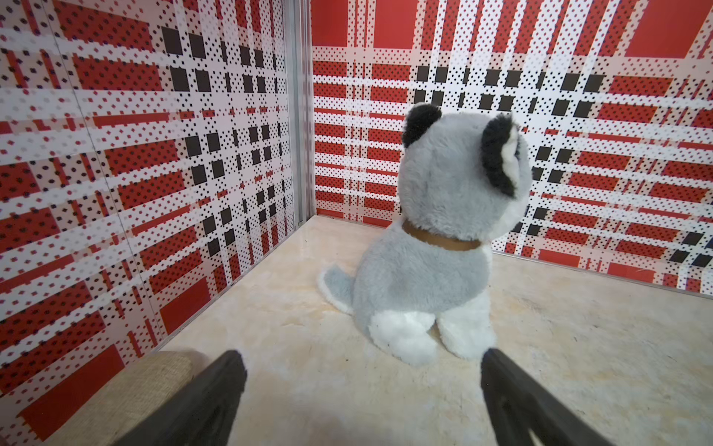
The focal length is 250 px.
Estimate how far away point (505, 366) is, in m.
0.081
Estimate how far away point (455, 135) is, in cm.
20.1
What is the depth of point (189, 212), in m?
0.319
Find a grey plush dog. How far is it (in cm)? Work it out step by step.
Pixel: (419, 282)
Opposite edges: (396, 356), (451, 114)
Apparent span = sqrt((451 - 396)**2 + (356 - 114)**2) = 248 px
Physical span ~ 21.9 cm
Distance from the camera = focal length * physical span / apparent span = 250 * 21.9 / 248 = 22.1 cm
